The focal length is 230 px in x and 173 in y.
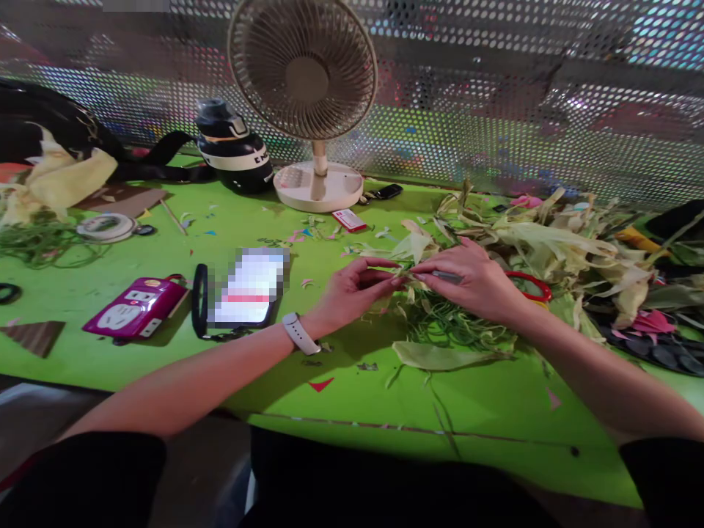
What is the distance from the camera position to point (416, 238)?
15.27 inches

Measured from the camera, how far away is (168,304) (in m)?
0.33

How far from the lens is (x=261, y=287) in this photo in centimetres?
42.4

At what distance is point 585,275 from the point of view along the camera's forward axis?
39.4 centimetres

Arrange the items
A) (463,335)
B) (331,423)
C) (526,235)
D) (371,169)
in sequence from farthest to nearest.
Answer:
(371,169), (526,235), (463,335), (331,423)

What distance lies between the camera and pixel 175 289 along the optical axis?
33.7cm

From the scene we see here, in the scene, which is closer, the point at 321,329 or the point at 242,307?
the point at 321,329

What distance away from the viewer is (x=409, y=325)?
12.55 inches

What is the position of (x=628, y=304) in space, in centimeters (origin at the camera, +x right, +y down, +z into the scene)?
(42.1, 8.2, 33.0)

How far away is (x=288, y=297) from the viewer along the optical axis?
1.161ft

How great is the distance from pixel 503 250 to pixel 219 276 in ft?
1.65

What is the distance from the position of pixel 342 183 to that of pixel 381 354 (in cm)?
42.8

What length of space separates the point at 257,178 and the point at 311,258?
0.25 meters

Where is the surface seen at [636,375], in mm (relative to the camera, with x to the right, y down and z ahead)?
(268, 139, 204)

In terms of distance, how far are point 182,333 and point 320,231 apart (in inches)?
11.48

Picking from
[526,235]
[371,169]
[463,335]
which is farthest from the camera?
[371,169]

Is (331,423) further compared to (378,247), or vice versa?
(378,247)

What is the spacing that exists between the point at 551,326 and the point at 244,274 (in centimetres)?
43.3

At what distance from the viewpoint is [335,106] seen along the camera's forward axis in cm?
33.8

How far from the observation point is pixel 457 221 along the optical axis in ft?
1.53

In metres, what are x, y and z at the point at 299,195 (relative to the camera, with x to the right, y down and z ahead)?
(-0.103, -0.182, 0.464)

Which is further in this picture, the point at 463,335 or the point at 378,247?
the point at 378,247

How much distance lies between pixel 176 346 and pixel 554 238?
1.828 feet
